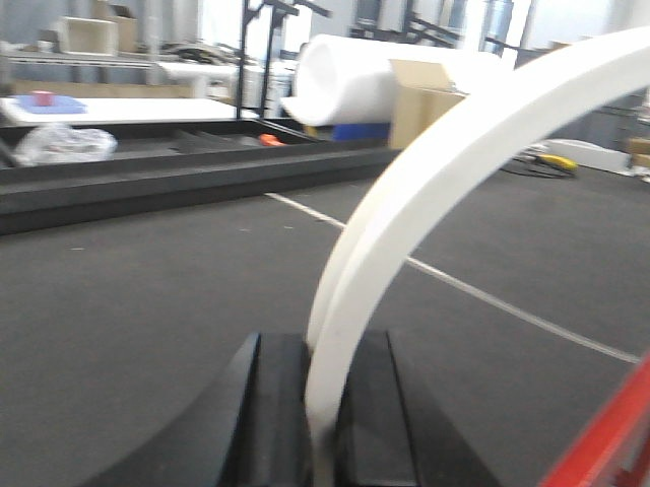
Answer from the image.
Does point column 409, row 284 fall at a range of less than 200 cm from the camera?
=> yes
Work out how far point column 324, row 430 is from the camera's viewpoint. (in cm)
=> The depth is 9.3 cm.
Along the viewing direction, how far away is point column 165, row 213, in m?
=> The camera is 1.070 m from point column 165, row 213.
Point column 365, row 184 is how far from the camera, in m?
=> The camera is 1.458 m from point column 365, row 184.
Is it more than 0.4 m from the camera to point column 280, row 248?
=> yes
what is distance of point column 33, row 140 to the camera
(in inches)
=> Its depth is about 59.1 in.
